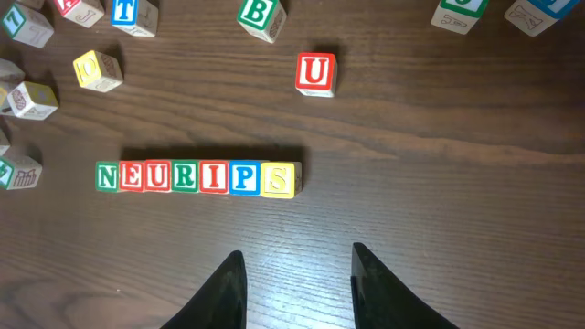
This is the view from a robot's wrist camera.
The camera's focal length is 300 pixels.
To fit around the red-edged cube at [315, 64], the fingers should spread 3.3 cm.
